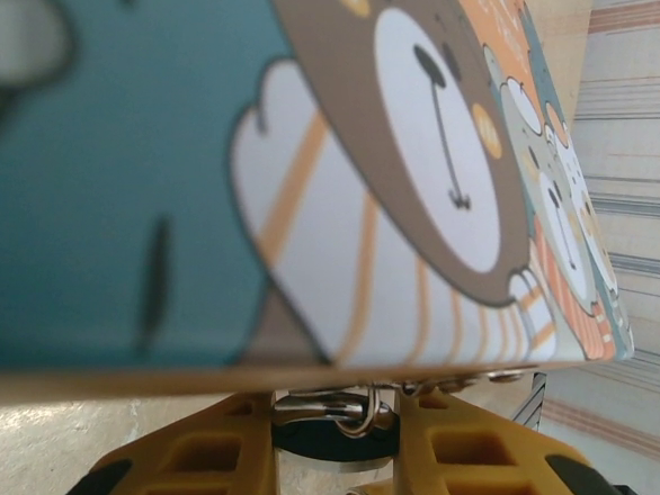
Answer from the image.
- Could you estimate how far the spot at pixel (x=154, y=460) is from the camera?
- 2.5 inches
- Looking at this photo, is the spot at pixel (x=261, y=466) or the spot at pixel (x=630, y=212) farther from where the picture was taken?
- the spot at pixel (x=630, y=212)
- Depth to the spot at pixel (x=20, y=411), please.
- 4.7 inches
